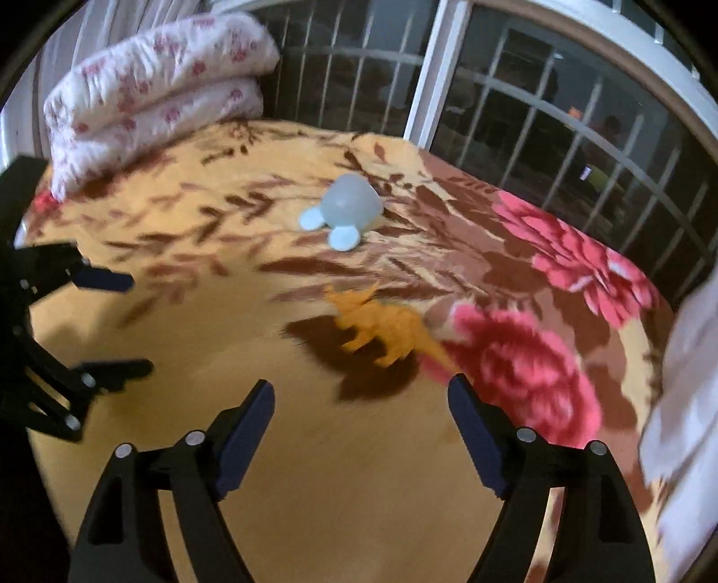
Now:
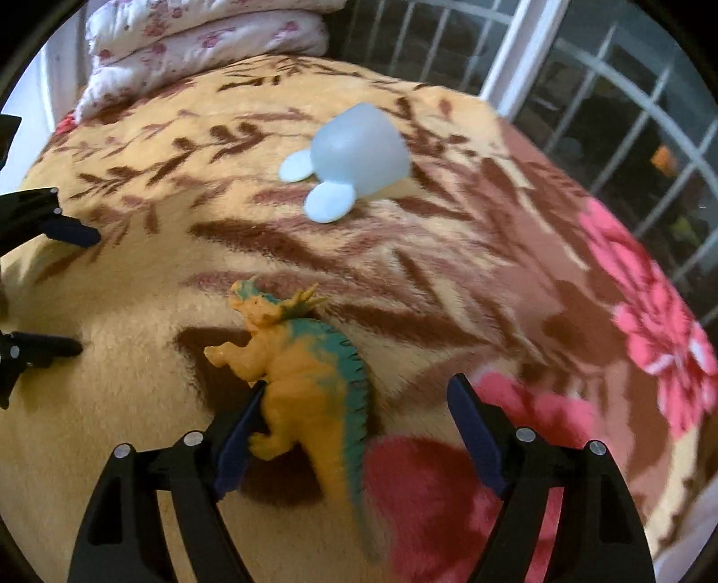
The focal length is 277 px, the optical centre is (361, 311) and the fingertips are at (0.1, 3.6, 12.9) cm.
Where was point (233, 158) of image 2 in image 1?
[261, 219]
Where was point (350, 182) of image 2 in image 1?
[353, 225]
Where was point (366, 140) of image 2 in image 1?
[357, 197]
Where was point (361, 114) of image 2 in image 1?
[349, 182]
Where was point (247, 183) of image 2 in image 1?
[283, 235]
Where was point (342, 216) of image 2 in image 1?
[355, 245]
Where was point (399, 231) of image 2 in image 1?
[386, 247]
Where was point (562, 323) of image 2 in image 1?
[494, 274]
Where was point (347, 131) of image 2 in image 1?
[343, 192]
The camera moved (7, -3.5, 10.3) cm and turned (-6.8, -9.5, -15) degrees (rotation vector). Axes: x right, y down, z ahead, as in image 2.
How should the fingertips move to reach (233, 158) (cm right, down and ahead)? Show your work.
Match in image 1: (261, 219)
Lens distortion: too large to triangulate
Depth ≈ 17.5 cm
Right of the camera ≈ -10.0 cm
Down from the camera ≈ -12.0 cm
From the fingertips = (right, down, depth) − fingertips = (-10.0, -12.0, 17.5) − (0.1, 3.6, 12.9) = (-10.1, -15.6, 4.6) cm
Between the fingers? no
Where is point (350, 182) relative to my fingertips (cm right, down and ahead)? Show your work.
Match in image 1: (353, 225)
Lens distortion: small
Corrected for the turn = (353, 225) rotated by (6.8, 9.5, 15) degrees = (428, 193)
Shift in x = 428 − 350 = 78 px
Pixels from centre = 428 − 361 = 67 px
Depth = (focal length × move right − pixels from centre × move ahead) / shift = (277 × 7 − 67 × 10.3) / 78 = (1939 − 690.1) / 78 = 1248.9 / 78 = 16.0 cm
Right of the camera ≈ -0.7 cm
Down from the camera ≈ -8.1 cm
From the fingertips = (right, down, depth) − fingertips = (-0.7, -8.1, 16.0) − (0.1, 3.6, 12.9) = (-0.8, -11.7, 3.1) cm
Between the fingers? no
